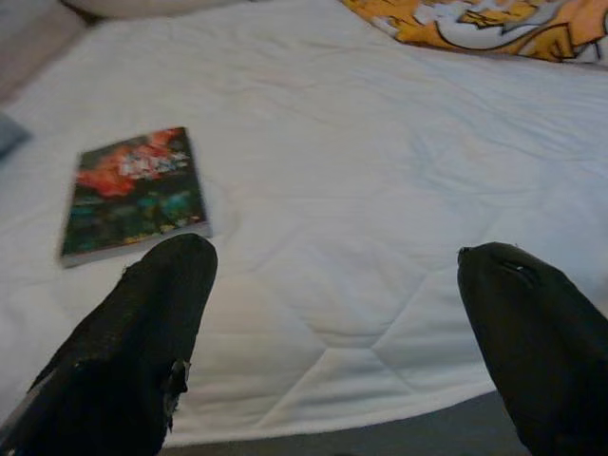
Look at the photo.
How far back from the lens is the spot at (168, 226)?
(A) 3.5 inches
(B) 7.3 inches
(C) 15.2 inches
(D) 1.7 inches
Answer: (C)
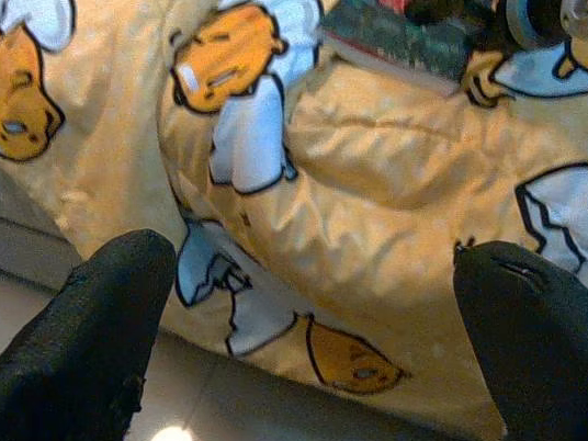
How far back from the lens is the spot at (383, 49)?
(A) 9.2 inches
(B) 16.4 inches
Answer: (B)
